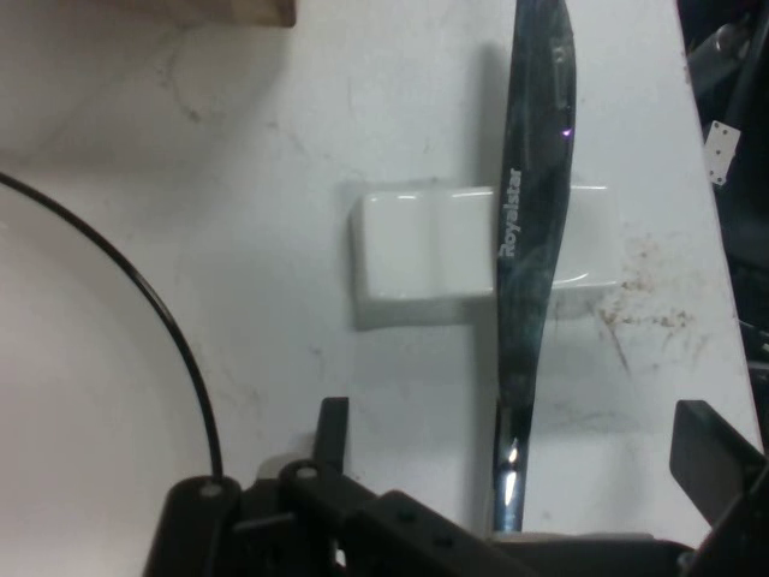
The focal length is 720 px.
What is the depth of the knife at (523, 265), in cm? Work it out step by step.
Real size ≈ 1.5 cm
Opposite edges: (496, 263), (554, 268)
Size in pixels = √((554 - 496)² + (268 - 263)²) = 58 px
Depth = focal length · real size / size in pixels = 720 · 1.5 / 58 = 18.6 cm
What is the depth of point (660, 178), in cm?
21.9
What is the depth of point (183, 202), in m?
0.209
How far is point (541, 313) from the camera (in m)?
0.198
